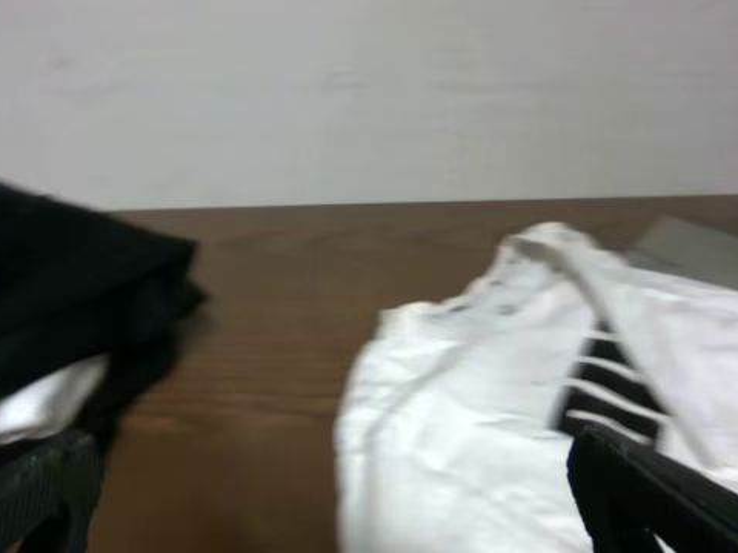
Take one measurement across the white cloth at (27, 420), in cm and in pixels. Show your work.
Physical span ≈ 2.4 cm
Opposite edges: (15, 392), (36, 438)
Span in pixels = √((36 - 15)² + (438 - 392)²) = 51 px
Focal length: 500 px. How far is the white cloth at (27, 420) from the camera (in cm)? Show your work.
Depth = focal length × physical span / span in pixels = 500 × 2.4 / 51 = 23.5 cm
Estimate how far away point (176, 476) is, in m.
0.28
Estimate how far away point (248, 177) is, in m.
0.59
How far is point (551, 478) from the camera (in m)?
0.28
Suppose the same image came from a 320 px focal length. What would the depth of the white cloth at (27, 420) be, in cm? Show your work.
Depth = focal length × physical span / span in pixels = 320 × 2.4 / 51 = 15.1 cm
